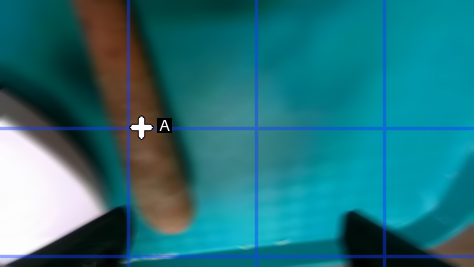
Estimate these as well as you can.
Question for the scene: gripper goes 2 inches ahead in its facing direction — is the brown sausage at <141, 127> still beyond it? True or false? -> false
